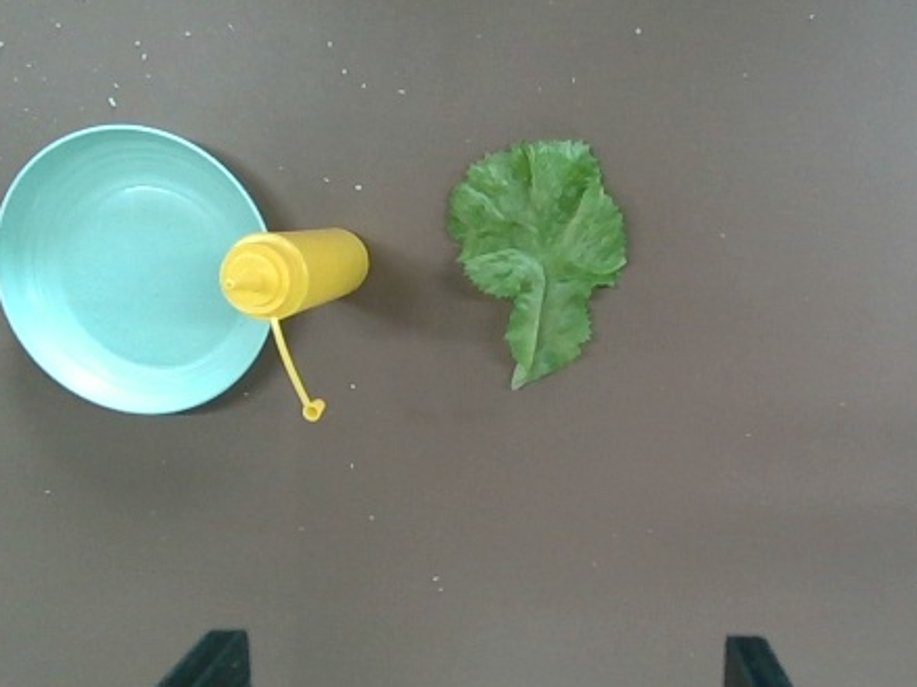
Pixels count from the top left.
Using clock directions with 12 straight ahead, is the mint-green plate at (118,226) nearer 3 o'clock or 9 o'clock for someone in front of the camera facing it? Format: JSON
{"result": "3 o'clock"}
Assuming grippers parked at each side edge of the image and the closer one picks things up, will the left gripper pick up the mint-green plate at (118,226)? Format: JSON
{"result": "yes"}
